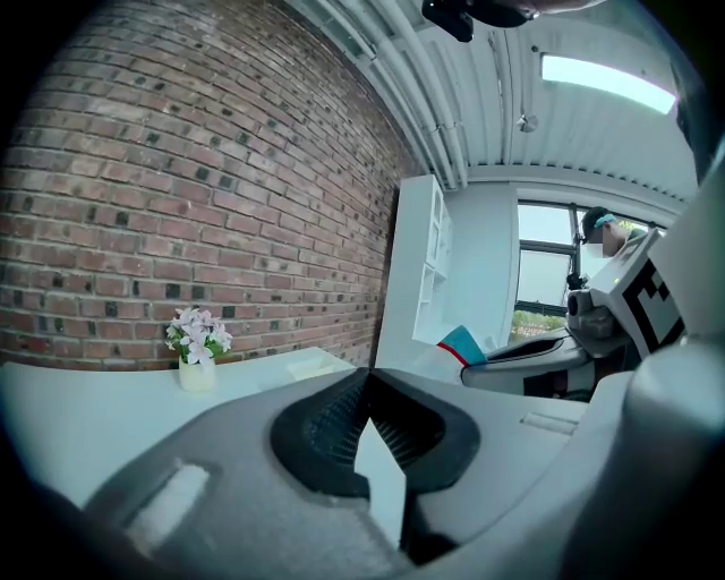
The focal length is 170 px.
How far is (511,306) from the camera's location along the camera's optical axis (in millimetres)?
1592

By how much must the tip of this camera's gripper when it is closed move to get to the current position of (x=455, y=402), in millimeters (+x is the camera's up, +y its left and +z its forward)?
(5, -30, -51)

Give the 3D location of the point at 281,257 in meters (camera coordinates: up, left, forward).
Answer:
(0.116, 0.314, 0.603)

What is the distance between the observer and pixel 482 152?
4.983 feet

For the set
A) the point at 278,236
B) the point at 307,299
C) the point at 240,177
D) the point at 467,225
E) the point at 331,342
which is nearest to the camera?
the point at 240,177

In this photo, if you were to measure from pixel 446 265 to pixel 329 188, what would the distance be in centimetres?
149.5

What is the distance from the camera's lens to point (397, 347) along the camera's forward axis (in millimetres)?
1107

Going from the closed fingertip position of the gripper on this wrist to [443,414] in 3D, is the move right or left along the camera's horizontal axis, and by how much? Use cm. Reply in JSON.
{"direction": "right", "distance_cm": 2.1}

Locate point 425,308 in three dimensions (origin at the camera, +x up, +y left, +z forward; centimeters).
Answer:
(-15.4, -45.7, 124.3)

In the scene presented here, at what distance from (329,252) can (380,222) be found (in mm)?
497

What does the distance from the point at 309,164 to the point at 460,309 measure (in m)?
2.022

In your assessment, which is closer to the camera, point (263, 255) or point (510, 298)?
point (263, 255)

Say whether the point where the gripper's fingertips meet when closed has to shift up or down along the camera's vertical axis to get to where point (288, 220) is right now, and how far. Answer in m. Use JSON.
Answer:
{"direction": "up", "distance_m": 0.315}

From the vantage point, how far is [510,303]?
5.254ft

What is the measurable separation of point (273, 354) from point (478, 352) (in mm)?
708

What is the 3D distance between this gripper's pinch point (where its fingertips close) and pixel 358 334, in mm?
1012

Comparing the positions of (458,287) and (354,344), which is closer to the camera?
(354,344)

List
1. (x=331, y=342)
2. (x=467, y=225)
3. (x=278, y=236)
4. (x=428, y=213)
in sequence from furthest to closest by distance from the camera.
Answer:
1. (x=467, y=225)
2. (x=428, y=213)
3. (x=331, y=342)
4. (x=278, y=236)

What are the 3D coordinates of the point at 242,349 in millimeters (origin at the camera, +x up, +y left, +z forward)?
(-218, 432, 514)

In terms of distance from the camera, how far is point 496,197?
5.571ft

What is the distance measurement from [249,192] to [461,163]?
1.977m

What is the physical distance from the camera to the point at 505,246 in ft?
5.417

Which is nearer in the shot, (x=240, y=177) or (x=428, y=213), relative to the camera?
(x=240, y=177)

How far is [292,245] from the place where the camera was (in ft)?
2.084

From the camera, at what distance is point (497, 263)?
169.4 cm

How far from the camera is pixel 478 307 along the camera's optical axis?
177.5cm

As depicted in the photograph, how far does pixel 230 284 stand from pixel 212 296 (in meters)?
0.067
